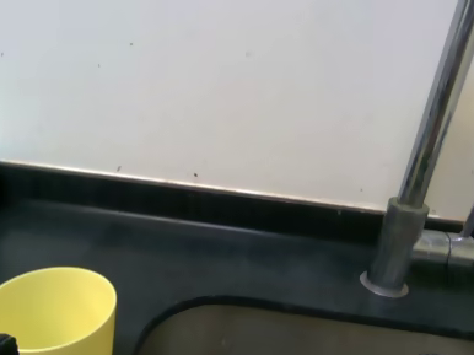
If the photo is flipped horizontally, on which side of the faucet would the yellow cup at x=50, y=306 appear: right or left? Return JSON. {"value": "right"}
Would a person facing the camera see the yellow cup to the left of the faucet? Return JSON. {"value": "no"}
